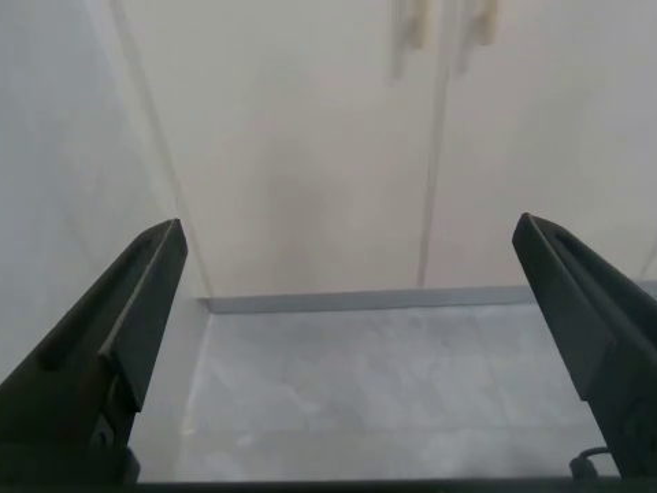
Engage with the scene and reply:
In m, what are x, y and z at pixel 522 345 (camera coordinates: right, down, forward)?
(0.375, 0.193, 0.863)

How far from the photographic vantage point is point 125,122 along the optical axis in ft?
1.890

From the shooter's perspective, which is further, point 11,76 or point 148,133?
point 148,133

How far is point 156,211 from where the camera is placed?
66.3 cm

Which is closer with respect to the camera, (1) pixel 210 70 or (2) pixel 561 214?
(1) pixel 210 70

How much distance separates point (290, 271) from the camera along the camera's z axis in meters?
0.791

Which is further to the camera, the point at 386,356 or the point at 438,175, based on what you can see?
the point at 386,356

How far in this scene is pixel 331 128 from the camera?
0.621 meters

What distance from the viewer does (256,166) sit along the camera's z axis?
25.57 inches

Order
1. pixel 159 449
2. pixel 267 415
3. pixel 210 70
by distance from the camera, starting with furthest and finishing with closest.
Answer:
pixel 267 415 → pixel 159 449 → pixel 210 70

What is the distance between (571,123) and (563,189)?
0.114 m

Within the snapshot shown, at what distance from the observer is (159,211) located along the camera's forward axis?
2.207 ft

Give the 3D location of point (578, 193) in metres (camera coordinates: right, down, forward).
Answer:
(0.398, -0.084, 0.712)

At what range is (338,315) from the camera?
932mm

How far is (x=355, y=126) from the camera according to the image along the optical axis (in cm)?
62.2

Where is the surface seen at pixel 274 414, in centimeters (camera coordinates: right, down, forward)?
(-9.6, 29.3, 76.6)

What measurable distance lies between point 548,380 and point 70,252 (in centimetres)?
79.1

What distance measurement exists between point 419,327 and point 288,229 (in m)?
0.363

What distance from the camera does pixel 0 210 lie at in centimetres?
37.7

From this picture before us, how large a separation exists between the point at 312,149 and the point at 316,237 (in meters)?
0.162

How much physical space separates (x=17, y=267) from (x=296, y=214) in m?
0.399

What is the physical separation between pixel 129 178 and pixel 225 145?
0.448 feet

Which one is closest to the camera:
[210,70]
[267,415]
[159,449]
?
[210,70]
